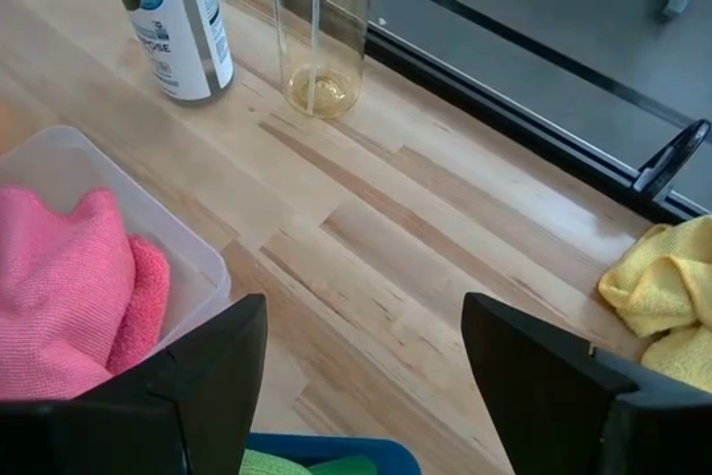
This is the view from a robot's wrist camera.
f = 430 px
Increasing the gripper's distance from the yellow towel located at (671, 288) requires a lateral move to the left.
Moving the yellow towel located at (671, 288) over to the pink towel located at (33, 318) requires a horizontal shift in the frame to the left.
